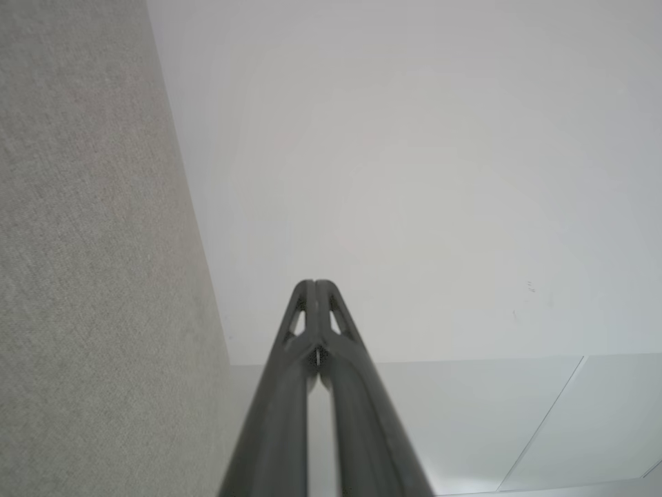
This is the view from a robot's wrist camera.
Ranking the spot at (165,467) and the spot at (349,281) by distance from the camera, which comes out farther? The spot at (349,281)
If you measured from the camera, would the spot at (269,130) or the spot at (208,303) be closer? The spot at (208,303)
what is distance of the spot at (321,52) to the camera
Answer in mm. 478 mm
